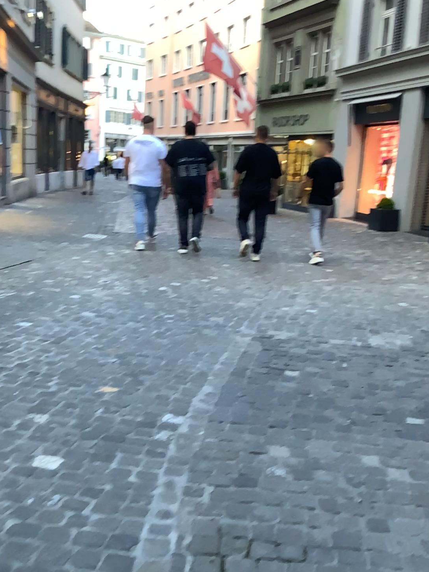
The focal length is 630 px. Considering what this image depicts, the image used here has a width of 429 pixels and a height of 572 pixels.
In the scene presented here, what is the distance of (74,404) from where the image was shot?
319cm

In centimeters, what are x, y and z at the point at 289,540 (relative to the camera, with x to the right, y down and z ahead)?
(26, 87, 213)

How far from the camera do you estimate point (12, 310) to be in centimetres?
485

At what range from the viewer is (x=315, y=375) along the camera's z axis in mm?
3872

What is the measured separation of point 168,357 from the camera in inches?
161

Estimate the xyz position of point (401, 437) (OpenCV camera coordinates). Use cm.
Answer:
(91, 73, 301)

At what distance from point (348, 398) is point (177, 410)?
38.5 inches

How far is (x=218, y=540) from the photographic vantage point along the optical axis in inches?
83.7

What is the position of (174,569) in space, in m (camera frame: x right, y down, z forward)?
(-0.12, 0.88, 1.96)

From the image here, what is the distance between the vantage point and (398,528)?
2219mm

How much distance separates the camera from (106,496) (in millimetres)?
2360

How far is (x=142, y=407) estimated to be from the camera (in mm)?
3235

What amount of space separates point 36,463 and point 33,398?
2.32ft

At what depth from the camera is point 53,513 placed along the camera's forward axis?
2214 mm

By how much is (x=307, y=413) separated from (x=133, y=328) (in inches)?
72.3
